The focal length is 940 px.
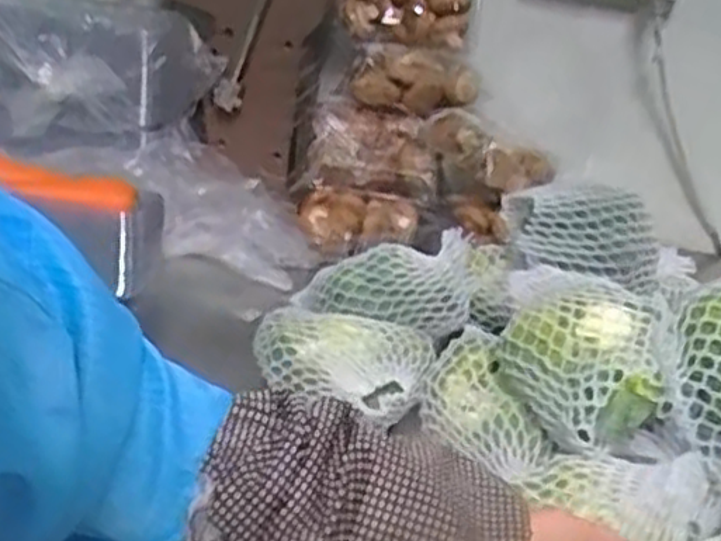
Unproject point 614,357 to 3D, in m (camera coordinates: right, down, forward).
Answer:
(0.171, 0.059, 0.639)

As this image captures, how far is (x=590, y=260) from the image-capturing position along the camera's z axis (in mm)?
807

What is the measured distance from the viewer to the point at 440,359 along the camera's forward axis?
2.495 feet

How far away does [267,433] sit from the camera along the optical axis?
1.380 ft

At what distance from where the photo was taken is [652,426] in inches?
26.39

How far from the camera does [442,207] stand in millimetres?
1070

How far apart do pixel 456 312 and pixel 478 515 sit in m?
0.40

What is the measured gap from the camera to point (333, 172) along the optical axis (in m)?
1.02

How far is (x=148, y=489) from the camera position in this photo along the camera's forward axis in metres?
0.41

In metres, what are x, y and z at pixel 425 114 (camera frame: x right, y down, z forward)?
(0.069, -0.168, 1.031)

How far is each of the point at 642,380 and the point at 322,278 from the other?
1.107 feet

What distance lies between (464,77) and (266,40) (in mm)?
210

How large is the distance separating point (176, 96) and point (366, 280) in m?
0.32

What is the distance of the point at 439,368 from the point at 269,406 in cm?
33.5

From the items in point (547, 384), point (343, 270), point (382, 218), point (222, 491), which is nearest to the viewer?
point (222, 491)

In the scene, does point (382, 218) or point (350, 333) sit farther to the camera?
point (382, 218)

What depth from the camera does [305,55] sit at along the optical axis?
42.21 inches

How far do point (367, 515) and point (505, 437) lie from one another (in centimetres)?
29.6

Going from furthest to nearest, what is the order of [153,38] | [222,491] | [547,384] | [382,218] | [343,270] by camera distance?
[382,218] > [153,38] > [343,270] > [547,384] > [222,491]

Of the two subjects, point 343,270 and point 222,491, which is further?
point 343,270

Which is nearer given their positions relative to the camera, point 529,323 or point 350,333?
point 529,323

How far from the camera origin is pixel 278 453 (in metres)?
0.41

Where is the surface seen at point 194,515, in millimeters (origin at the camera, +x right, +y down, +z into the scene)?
(-72, 106, 402)
